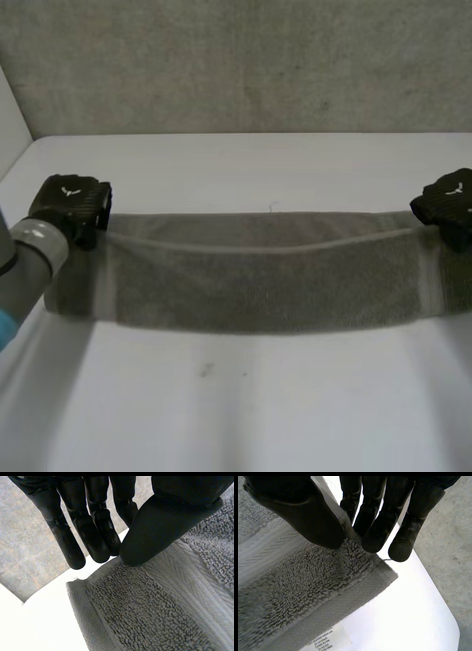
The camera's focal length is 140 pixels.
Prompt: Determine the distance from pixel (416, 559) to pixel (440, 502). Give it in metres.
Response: The distance is about 0.219 m.

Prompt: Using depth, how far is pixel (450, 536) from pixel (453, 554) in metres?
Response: Just about 0.065 m.

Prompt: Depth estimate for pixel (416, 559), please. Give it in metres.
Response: Around 0.565 m.

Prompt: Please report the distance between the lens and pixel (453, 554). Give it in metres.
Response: Close to 0.512 m.

